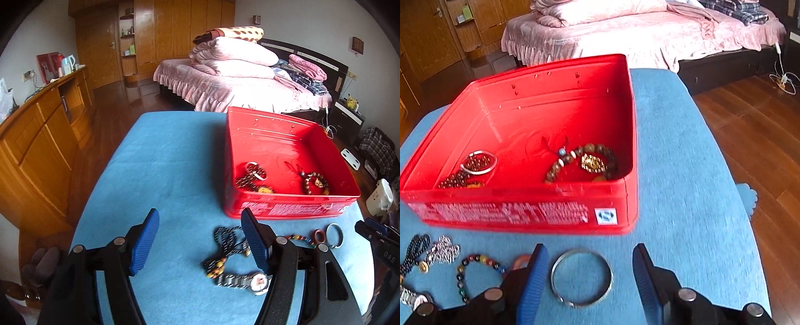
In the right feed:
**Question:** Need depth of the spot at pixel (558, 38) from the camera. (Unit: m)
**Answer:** The camera is 0.924 m from the spot at pixel (558, 38).

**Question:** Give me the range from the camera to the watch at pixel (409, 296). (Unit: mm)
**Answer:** Around 151 mm.

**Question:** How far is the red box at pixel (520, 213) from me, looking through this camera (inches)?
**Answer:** It's about 6.9 in away.

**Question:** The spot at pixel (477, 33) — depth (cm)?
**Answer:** Its depth is about 265.9 cm.

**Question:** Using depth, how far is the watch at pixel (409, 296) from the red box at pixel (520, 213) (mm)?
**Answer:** Looks like 161 mm.

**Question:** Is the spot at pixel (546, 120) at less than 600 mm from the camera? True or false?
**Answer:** True

